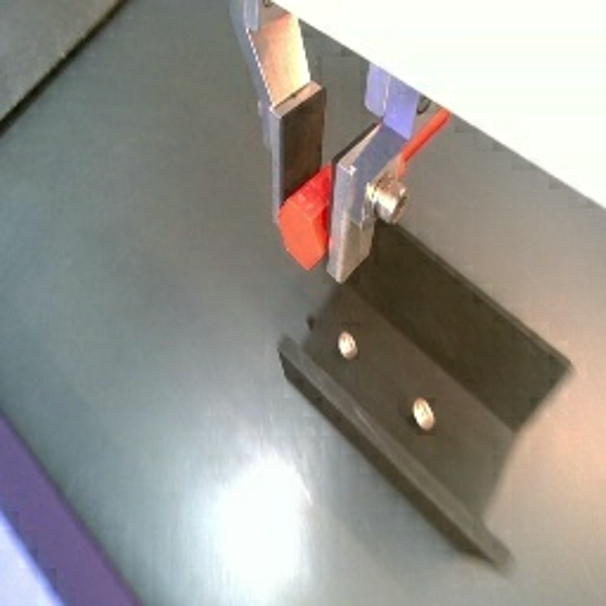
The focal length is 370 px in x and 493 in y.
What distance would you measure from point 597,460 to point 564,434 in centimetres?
1.8

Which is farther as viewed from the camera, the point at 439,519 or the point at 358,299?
the point at 358,299

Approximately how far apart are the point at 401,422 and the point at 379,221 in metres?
0.086

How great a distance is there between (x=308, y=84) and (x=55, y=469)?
0.702 ft

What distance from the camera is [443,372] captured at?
0.213 m

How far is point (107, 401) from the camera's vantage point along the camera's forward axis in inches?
8.91

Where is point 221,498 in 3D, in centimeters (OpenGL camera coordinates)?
(-4.2, -8.1, -20.7)

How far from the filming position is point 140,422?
0.727 feet

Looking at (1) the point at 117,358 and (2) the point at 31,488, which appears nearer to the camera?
(2) the point at 31,488

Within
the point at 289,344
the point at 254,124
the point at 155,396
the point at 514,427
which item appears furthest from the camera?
the point at 254,124

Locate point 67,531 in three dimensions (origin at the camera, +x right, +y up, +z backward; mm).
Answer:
(-118, -88, -190)

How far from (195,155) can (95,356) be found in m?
0.127

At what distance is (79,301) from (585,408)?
0.317 meters

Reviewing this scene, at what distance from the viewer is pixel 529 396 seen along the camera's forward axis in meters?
0.193

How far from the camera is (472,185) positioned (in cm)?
25.5

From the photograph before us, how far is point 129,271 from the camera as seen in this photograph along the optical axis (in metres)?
0.251

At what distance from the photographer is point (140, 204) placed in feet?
0.871

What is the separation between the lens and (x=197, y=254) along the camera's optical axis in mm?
252

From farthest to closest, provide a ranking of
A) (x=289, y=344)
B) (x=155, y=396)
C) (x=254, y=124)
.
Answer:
(x=254, y=124) → (x=155, y=396) → (x=289, y=344)

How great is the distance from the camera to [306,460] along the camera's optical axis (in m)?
0.211

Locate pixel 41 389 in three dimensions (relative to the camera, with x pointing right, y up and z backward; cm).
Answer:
(-16.0, -4.0, -23.1)

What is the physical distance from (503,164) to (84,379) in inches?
11.84
